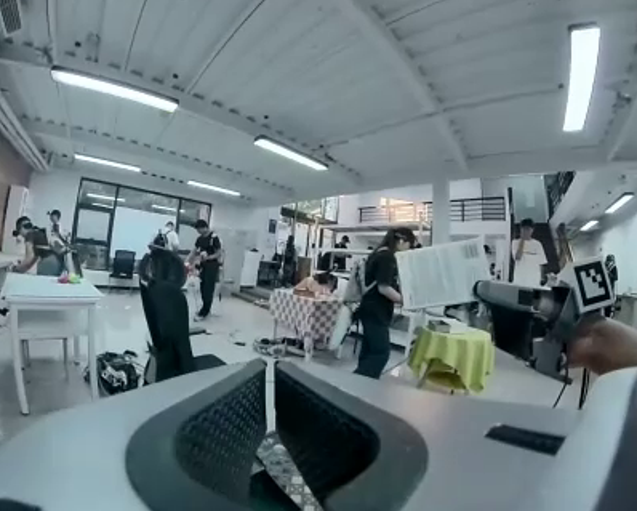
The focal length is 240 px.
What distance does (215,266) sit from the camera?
12.385ft

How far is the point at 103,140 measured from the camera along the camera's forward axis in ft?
8.885

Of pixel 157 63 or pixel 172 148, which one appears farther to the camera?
pixel 172 148

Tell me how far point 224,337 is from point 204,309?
98.1 cm

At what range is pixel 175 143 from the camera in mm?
3305

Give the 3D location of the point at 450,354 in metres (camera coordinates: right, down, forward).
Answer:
(1.023, 0.753, 1.743)

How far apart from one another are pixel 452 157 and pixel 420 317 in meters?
2.443

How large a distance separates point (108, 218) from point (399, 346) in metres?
6.020

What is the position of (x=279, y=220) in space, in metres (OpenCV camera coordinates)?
(-0.817, -0.744, 5.006)

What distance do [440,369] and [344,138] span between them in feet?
9.708

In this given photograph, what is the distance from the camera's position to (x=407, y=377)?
8.389ft

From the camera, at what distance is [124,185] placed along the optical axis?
12.741 feet

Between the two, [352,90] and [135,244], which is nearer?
[352,90]

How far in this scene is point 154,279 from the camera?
86.6 centimetres

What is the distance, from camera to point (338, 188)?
4.729 meters

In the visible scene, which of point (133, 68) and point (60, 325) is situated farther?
point (133, 68)

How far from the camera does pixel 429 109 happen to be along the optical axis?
6.851 feet

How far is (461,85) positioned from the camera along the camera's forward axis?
74.82 inches

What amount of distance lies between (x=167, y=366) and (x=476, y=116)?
349.7cm

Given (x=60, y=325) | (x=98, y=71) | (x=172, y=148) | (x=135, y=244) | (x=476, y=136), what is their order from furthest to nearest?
(x=135, y=244), (x=172, y=148), (x=476, y=136), (x=98, y=71), (x=60, y=325)

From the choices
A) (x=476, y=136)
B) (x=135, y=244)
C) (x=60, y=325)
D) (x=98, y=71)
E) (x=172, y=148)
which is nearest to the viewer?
(x=60, y=325)

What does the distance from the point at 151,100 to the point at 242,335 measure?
3.137 metres

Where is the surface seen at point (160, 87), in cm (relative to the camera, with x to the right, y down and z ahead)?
(-159.4, -179.3, 186.3)
